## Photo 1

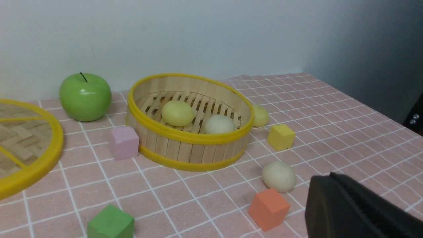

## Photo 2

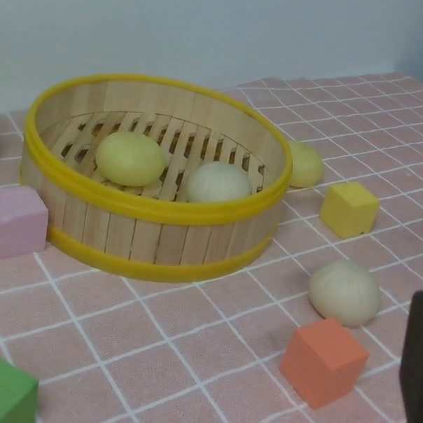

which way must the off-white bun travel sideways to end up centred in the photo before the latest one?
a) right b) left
b
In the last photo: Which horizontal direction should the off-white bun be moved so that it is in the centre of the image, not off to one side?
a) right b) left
b
